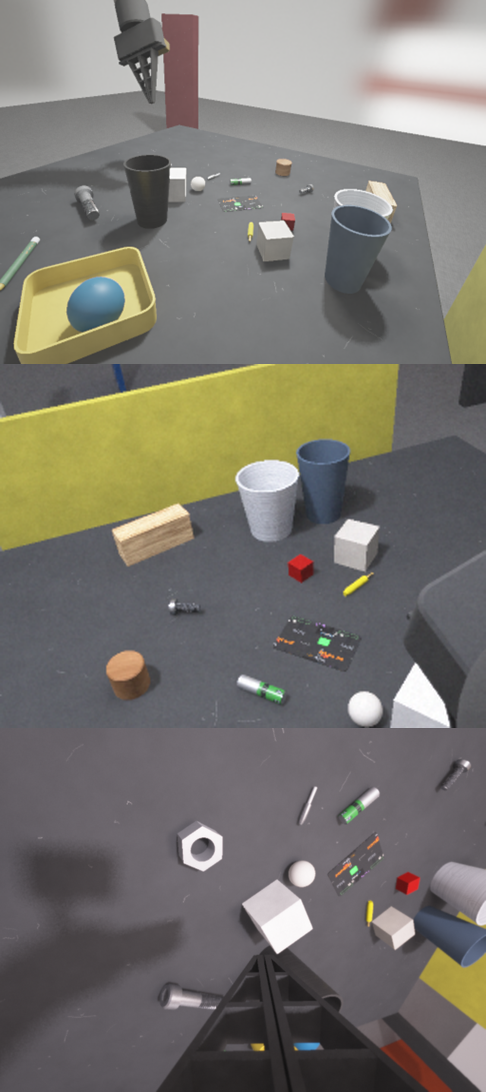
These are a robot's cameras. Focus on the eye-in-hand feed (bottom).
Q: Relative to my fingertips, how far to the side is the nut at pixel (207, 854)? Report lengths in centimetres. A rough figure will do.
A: 5 cm to the left, approximately.
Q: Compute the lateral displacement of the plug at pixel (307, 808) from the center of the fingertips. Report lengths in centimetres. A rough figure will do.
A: Maybe 6 cm to the right.
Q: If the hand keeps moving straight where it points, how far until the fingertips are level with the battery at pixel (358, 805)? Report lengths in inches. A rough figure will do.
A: 8 in in the pointing direction.
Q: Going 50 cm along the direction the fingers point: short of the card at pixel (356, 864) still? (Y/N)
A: N
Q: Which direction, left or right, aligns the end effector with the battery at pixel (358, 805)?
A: For the battery at pixel (358, 805), it's right.
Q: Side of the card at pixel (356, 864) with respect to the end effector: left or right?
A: Confirmed: right.
